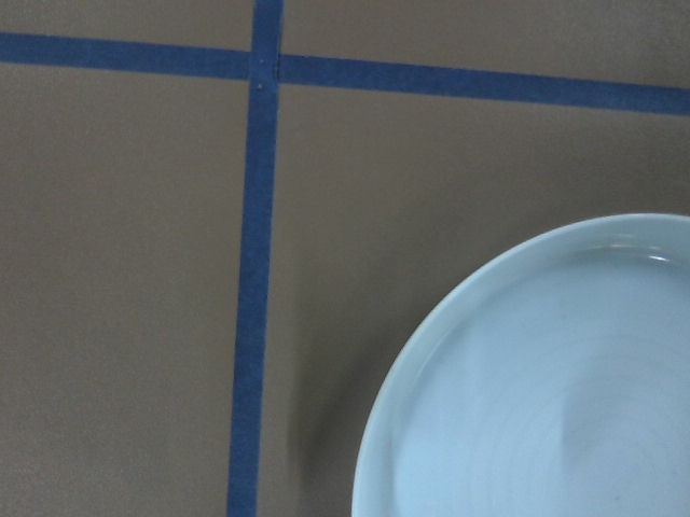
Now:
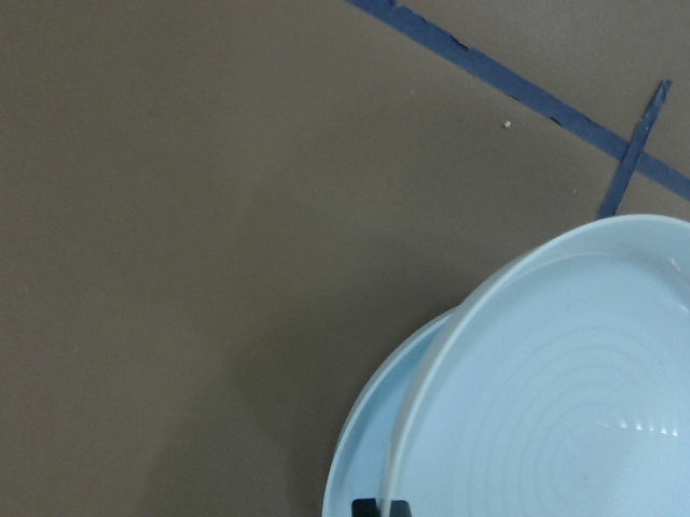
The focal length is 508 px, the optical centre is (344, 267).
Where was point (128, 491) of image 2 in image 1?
out of view
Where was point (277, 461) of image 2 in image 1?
out of view
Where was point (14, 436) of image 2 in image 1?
out of view
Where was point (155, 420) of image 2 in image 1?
out of view
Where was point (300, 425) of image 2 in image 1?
out of view
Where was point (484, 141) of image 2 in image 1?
out of view
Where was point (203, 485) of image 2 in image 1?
out of view
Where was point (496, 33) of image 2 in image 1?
out of view
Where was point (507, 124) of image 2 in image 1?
out of view
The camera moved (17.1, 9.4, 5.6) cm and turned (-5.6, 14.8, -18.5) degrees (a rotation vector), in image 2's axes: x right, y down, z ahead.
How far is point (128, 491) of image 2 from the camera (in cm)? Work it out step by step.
Match in image 1: out of view, so can't triangulate
Estimated depth: about 19.3 cm
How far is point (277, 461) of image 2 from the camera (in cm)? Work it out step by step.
Match in image 1: out of view, so can't triangulate
Estimated depth: about 20.8 cm
